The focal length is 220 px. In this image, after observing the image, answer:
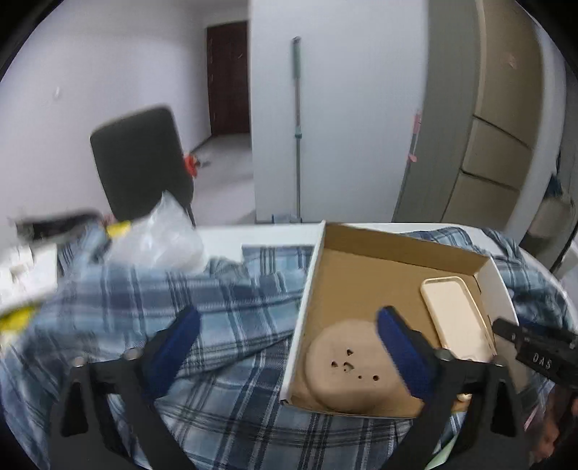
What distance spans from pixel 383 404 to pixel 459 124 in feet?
3.428

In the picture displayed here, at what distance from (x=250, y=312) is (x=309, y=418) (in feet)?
0.339

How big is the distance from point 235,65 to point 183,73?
0.958m

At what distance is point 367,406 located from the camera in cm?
12.3

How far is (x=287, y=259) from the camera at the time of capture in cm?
25.0

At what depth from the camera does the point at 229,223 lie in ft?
5.326

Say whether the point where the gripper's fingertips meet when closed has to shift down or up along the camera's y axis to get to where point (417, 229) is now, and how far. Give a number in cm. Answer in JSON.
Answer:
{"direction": "up", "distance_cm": 5.9}

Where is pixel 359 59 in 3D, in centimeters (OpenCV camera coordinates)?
(35.8, -93.5, 79.0)

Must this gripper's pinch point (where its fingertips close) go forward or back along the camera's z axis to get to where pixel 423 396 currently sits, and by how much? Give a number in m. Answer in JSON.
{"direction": "back", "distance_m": 0.075}

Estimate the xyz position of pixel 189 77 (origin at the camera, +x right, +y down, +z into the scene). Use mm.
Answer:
(-1412, -2375, 2265)

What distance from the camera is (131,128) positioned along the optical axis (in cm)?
55.5

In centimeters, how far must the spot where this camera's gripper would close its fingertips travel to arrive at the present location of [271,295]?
7.1

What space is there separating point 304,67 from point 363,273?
3.620 ft

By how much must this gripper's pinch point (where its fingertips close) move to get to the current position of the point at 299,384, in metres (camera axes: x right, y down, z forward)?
(0.009, 0.071, 0.013)

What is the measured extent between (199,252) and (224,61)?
3.861 meters

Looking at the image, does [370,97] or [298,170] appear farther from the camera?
[298,170]

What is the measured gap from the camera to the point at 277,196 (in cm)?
135.0

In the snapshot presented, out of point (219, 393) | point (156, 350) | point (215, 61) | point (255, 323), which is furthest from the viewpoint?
point (215, 61)

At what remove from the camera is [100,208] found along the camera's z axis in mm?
1255

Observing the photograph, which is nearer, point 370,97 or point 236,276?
point 236,276

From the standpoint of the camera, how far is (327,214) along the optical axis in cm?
141.5

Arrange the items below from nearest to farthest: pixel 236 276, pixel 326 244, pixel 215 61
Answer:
pixel 236 276
pixel 326 244
pixel 215 61

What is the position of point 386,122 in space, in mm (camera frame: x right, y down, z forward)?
(537, -668, 1003)

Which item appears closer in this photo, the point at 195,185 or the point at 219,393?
the point at 219,393

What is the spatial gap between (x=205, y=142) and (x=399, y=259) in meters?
3.798

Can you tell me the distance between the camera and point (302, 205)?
1.377 m

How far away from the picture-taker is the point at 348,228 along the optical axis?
0.238m
